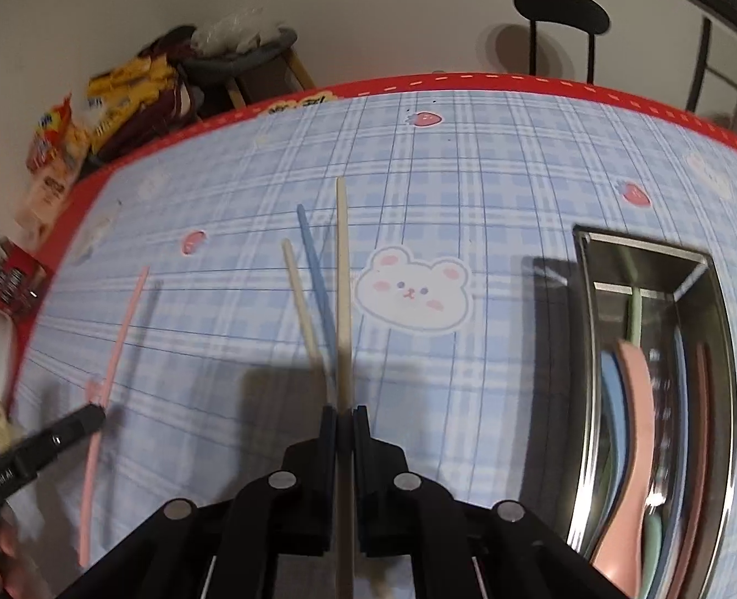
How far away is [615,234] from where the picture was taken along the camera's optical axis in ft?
0.429

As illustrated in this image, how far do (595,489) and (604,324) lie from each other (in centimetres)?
8.6

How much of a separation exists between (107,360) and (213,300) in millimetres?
126

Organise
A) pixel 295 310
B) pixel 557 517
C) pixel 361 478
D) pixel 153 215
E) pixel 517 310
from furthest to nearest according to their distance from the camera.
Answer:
pixel 153 215 → pixel 295 310 → pixel 517 310 → pixel 557 517 → pixel 361 478

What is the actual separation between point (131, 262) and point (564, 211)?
1.230ft

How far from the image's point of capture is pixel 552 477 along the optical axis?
12.5 centimetres

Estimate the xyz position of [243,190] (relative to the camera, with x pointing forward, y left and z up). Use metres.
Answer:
(0.273, 0.107, 0.097)

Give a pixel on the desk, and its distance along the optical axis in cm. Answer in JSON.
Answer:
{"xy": [482, 182], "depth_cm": 21.5}

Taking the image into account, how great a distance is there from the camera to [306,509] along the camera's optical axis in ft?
0.208

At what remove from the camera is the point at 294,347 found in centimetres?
18.9

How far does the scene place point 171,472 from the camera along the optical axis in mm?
166

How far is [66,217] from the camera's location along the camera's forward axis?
1.406 ft

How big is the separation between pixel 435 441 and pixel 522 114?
0.274 meters

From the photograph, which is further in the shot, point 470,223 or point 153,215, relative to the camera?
point 153,215

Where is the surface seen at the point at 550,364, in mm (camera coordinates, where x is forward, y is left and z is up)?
(151, -93, -30)

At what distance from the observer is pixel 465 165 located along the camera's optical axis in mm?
227

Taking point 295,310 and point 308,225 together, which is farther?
point 308,225

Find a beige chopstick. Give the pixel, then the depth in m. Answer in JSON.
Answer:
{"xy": [342, 292], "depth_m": 0.172}

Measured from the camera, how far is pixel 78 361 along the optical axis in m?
0.236
